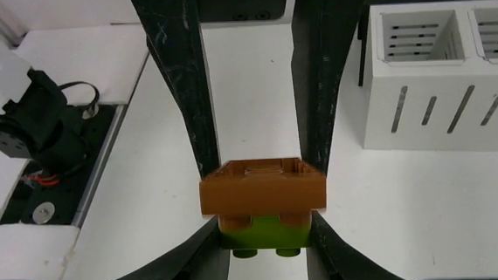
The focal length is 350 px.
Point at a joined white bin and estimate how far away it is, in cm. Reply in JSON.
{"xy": [463, 72], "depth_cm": 31.6}
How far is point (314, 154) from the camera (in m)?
0.12
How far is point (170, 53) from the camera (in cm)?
10.1
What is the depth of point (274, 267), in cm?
38.1
